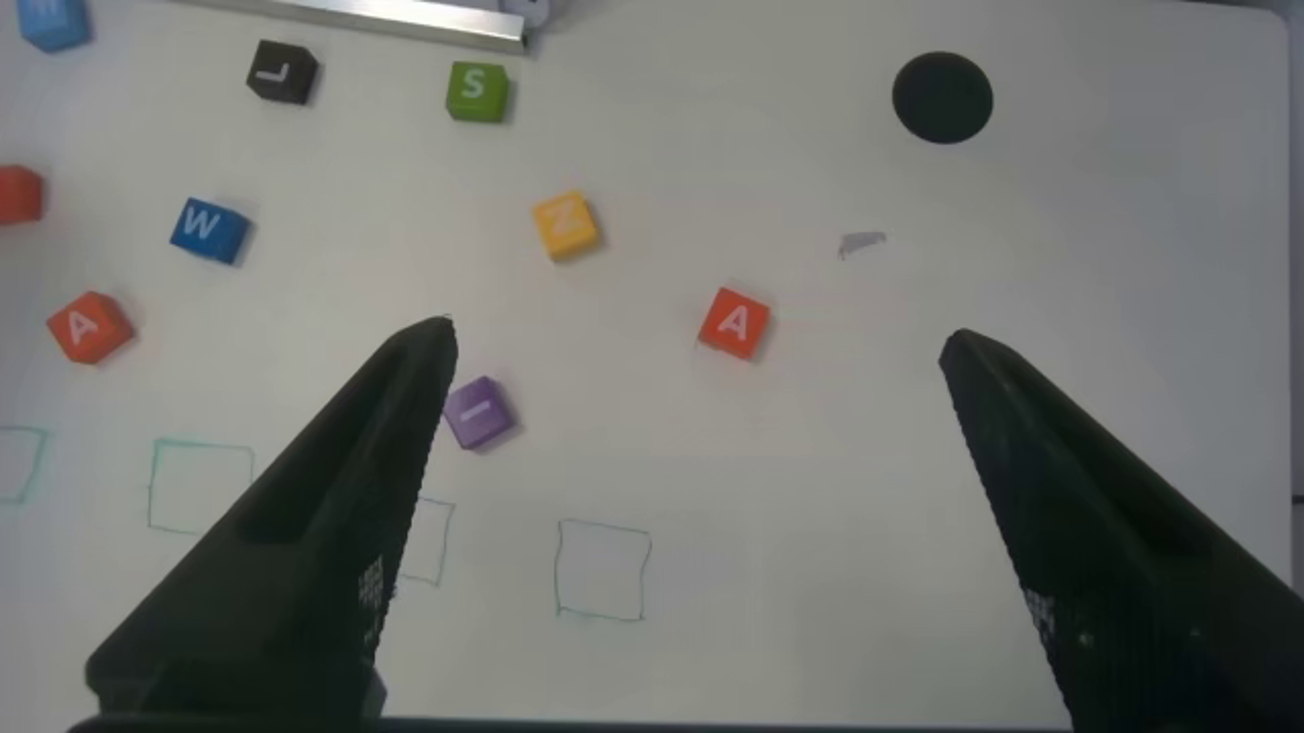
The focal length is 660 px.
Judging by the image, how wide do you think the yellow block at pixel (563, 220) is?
Approximately 2.9 centimeters.
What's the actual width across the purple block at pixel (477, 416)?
Approximately 3.1 centimeters.
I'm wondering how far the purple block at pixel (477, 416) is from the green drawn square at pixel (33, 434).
Approximately 26.0 centimeters.
